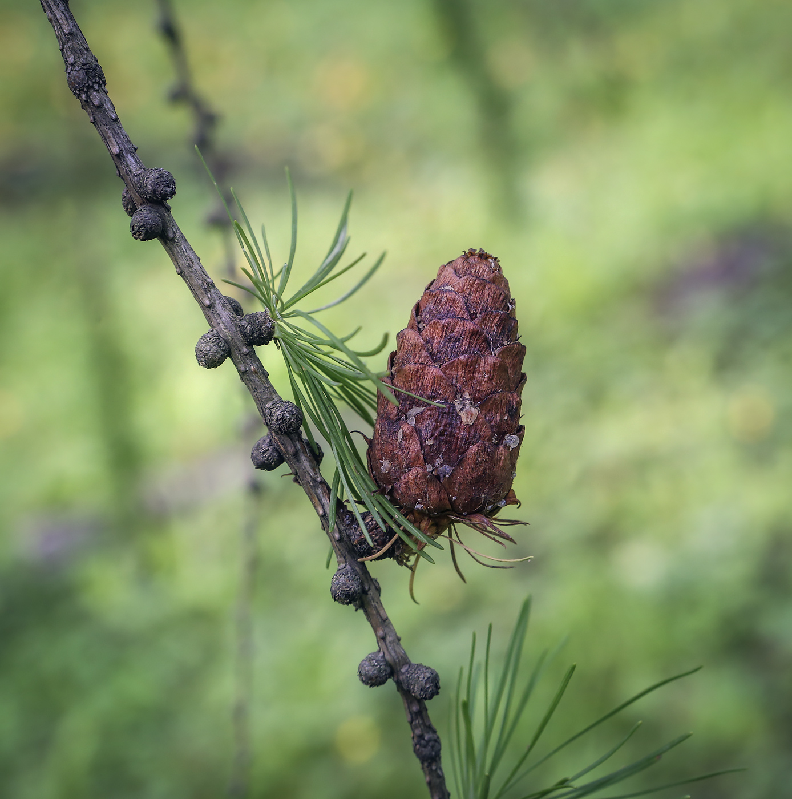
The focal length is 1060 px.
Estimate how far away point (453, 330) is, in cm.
11.4
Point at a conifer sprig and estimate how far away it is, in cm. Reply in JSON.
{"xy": [323, 362], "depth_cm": 11.9}
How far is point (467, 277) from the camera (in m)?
0.116
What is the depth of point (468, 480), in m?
0.114
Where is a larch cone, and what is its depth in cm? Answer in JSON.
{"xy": [468, 393], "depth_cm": 11.3}
